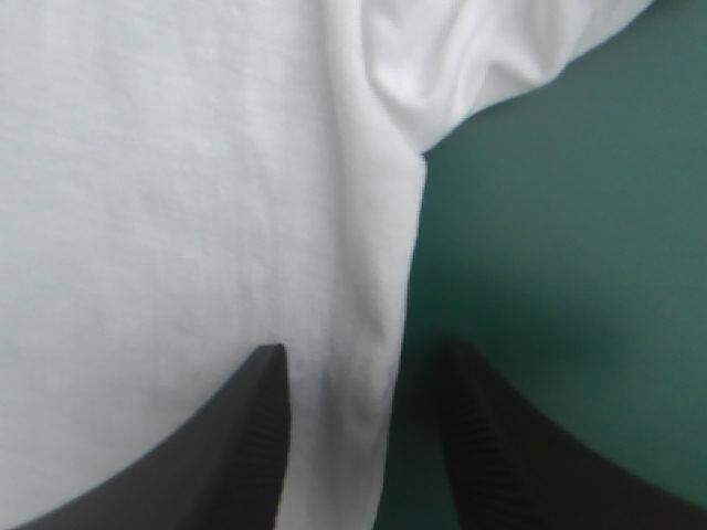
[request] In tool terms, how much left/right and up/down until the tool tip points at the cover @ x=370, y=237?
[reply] 0.1 inches to the right and 1.3 inches up
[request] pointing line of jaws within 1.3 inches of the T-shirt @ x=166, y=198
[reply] Nope
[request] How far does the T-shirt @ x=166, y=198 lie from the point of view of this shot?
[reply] 4.6 inches
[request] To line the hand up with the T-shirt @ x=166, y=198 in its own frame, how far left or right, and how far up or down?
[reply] 1.6 inches to the left and 1.6 inches up
